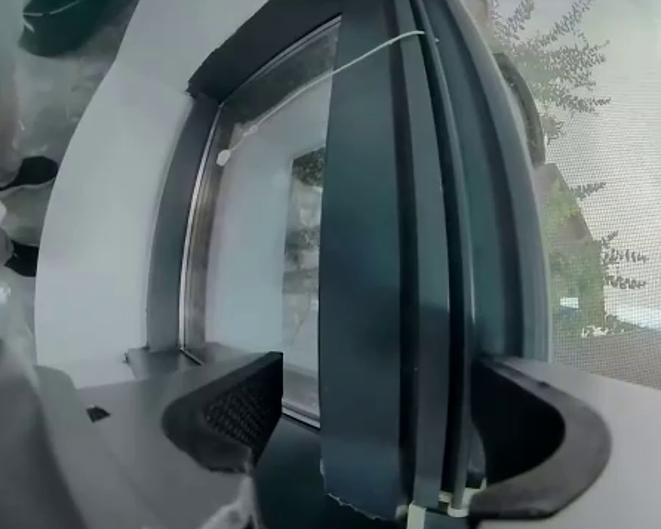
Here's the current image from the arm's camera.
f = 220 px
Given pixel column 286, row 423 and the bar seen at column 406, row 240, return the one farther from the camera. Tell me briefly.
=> Looks like pixel column 286, row 423.
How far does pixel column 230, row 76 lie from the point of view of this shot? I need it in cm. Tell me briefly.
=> It's 50.8 cm away.
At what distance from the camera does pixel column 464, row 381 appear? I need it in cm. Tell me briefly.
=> It's 8.6 cm away.
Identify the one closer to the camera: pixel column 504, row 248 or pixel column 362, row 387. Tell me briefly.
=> Going with pixel column 504, row 248.
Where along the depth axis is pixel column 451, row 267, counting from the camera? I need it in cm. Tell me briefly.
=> Maybe 9.4 cm.
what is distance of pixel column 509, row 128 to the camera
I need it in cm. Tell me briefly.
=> I'd estimate 7.8 cm.
